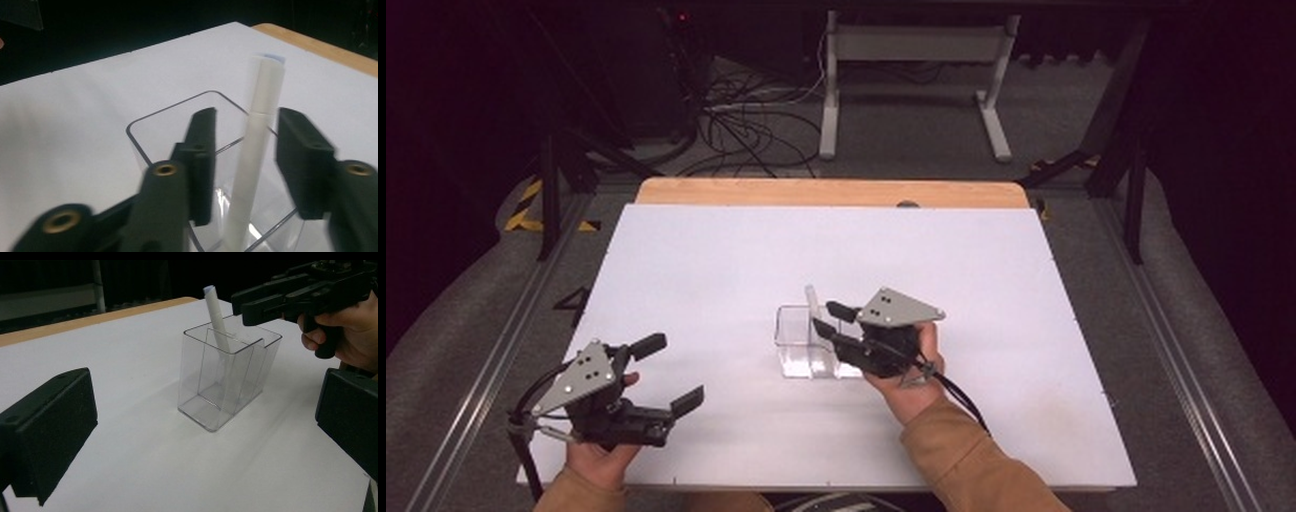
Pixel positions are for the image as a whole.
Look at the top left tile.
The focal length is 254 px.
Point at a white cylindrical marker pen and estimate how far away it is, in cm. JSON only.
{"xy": [257, 148], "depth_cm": 11.2}
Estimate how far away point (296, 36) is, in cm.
55.9
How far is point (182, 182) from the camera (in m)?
0.065
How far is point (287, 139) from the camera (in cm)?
8.7
